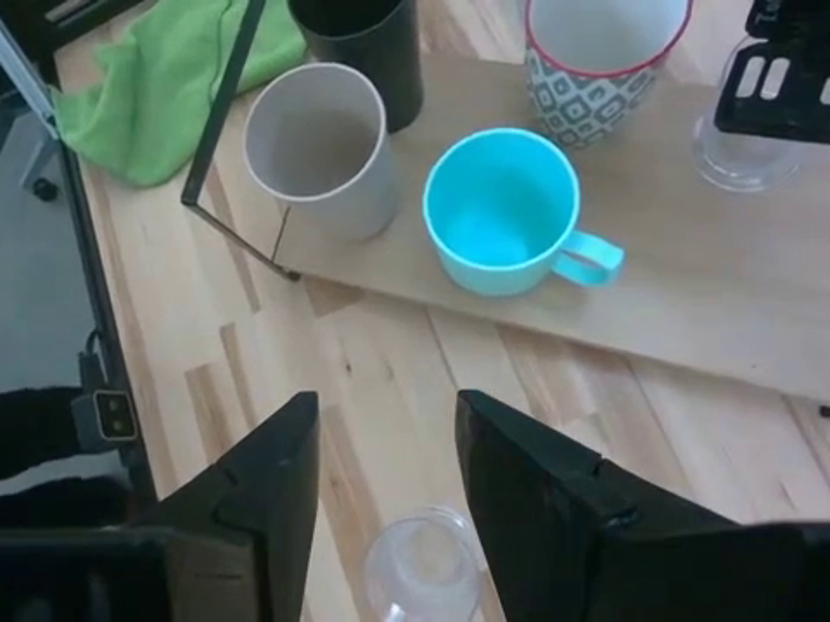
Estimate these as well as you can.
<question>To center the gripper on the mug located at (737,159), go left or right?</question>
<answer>Right.</answer>
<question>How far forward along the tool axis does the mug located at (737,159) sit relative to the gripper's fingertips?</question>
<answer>11.5 inches.</answer>
